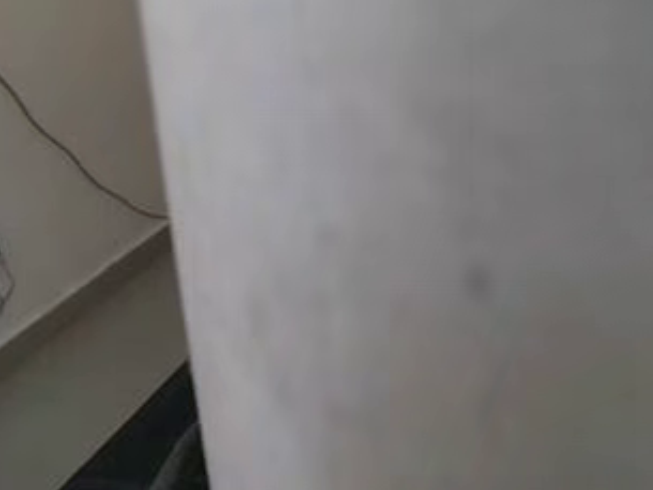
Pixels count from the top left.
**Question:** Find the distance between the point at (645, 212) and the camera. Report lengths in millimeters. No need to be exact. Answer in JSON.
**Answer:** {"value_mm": 48}

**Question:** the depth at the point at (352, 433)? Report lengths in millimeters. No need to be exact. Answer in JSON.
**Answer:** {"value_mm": 55}

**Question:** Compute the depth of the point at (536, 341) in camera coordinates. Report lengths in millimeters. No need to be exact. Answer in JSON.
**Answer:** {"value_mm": 51}

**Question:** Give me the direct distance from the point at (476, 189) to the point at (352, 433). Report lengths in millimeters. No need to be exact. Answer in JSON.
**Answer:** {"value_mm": 18}

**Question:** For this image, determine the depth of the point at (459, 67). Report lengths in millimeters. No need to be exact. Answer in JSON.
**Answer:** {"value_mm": 47}

